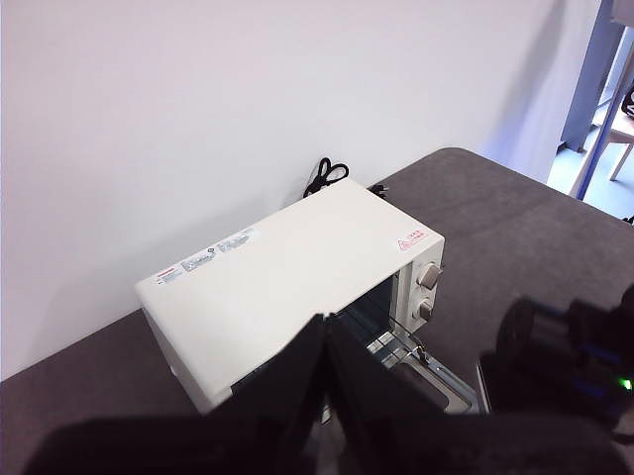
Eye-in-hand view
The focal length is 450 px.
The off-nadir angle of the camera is 50 degrees.
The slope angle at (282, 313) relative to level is 0 degrees.
